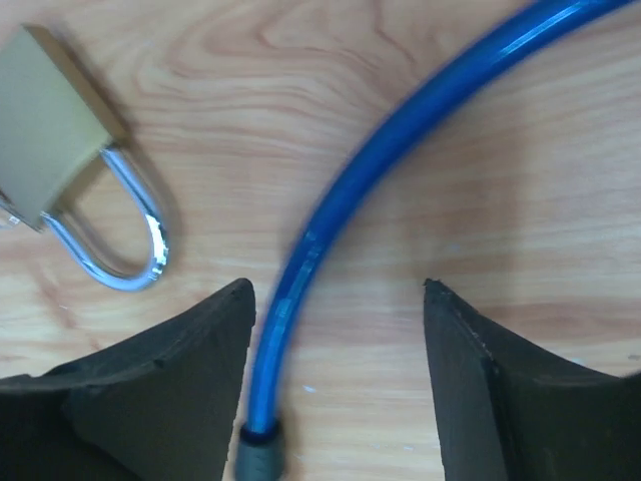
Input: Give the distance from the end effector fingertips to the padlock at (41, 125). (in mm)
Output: ~129 millimeters
